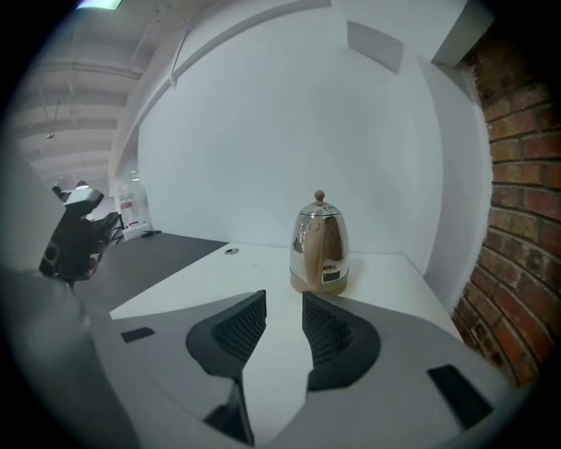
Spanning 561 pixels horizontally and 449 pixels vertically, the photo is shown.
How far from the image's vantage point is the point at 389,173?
1.114 ft

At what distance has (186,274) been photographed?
382 millimetres

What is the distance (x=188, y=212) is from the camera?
2.414ft

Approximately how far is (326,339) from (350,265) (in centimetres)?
36.5

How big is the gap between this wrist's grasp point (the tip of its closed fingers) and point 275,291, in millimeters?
226

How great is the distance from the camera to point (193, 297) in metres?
0.281

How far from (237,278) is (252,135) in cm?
53.5

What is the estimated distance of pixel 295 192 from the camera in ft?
1.557

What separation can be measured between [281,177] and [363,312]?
1.571ft

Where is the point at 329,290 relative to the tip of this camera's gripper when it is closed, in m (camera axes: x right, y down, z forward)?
(0.108, 0.087, 0.157)

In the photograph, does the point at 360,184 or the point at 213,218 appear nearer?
the point at 360,184

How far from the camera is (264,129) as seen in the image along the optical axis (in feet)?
1.479

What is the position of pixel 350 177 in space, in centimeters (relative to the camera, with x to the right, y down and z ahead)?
(22.1, -15.9, 39.3)

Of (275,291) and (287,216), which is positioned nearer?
(275,291)

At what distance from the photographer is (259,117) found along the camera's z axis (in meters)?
0.443

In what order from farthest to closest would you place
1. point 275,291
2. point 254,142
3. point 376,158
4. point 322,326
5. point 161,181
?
point 161,181 > point 254,142 > point 376,158 > point 275,291 > point 322,326

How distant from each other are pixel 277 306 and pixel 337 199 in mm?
369

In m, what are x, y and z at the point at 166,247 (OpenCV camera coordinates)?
(-0.680, 0.126, 0.625)

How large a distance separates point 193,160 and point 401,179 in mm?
959

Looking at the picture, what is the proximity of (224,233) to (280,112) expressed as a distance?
1.974 ft

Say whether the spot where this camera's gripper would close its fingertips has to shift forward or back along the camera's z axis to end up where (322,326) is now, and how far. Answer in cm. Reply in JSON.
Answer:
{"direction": "back", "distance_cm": 3.2}

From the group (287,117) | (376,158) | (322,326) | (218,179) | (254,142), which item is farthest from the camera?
(218,179)

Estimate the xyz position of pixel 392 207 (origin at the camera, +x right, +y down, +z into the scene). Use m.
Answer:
(0.362, -0.062, 0.363)

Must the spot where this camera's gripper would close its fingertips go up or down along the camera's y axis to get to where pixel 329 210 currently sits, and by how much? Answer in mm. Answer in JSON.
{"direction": "up", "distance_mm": 84}

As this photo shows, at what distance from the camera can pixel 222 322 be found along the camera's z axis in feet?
0.189

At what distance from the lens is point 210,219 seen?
669 mm
